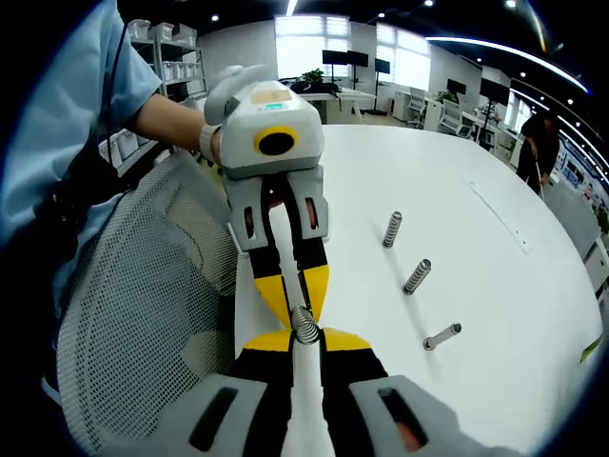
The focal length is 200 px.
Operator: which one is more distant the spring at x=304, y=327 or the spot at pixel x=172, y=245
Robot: The spot at pixel x=172, y=245
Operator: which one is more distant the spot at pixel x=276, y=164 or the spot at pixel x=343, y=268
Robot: The spot at pixel x=343, y=268
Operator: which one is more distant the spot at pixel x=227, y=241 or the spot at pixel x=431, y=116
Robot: The spot at pixel x=431, y=116
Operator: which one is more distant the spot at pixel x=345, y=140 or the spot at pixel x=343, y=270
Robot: The spot at pixel x=345, y=140
